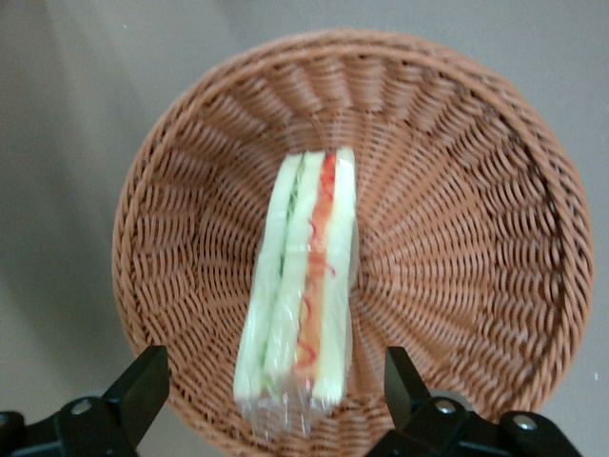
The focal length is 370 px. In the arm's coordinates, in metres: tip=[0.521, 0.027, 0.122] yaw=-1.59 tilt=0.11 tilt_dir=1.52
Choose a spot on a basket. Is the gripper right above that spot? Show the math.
Basket: at (474, 280)
Spot straight below the gripper: (280, 349)
Gap right in the picture ≈ 0.120 m
Gap up in the picture ≈ 0.002 m
Picture right, in the arm's axes = (cos(yaw), sin(yaw)) = (cos(-1.59), sin(-1.59)) = (-0.019, -1.000)
Picture up, in the arm's axes = (-sin(yaw), cos(yaw)) = (1.000, -0.019)
Move = gap right × picture right + gap up × picture up = 0.120 × (-0.019, -1.000) + 0.002 × (1.000, -0.019) = (0.000, -0.120) m
New position = tip + move = (0.521, 0.027) + (0.000, -0.120) = (0.521, -0.093) m
Distance to move = √(0.000² + (-0.120)²) = 0.120 m
Lined up (within 0.02 m)? 0.120 ≥ 0.02, so no
